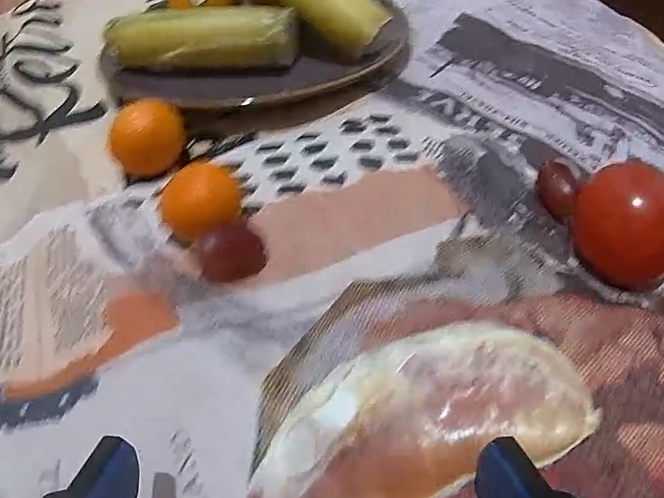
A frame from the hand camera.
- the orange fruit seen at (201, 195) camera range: 0.175 m
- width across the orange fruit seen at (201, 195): 0.032 m
